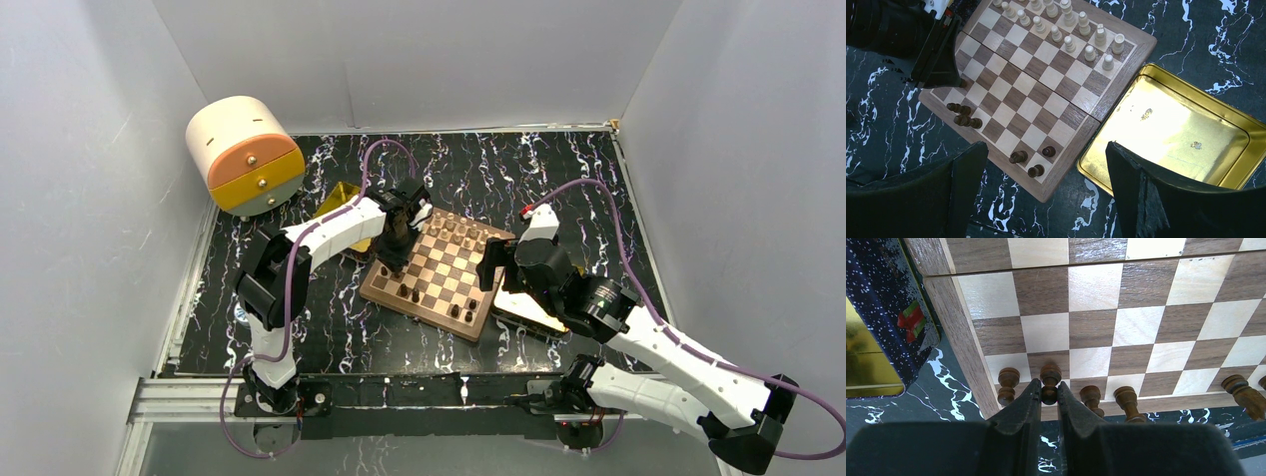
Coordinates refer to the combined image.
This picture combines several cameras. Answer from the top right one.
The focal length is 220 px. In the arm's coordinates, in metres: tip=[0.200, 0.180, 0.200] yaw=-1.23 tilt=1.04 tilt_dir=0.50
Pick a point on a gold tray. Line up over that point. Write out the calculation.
Gold tray: pixel (1193, 129)
Spot straight below the gripper: (1078, 149)
Error right in the image ≈ 0.157 m
Error up in the image ≈ 0.027 m
Image right, in the arm's axes = (cos(yaw), sin(yaw)) = (cos(-1.23), sin(-1.23)) = (0.334, -0.942)
Image up, in the arm's axes = (-sin(yaw), cos(yaw)) = (0.942, 0.334)
Move = error right · image right + error up · image up = 0.157 · (0.334, -0.942) + 0.027 · (0.942, 0.334) = (0.078, -0.139) m
New position = tip + move = (0.200, 0.180) + (0.078, -0.139) = (0.278, 0.041) m
Distance to move = √(0.078² + (-0.139)²) = 0.159 m
Lined up before moving (within 0.02 m)? 0.159 ≥ 0.02, so no
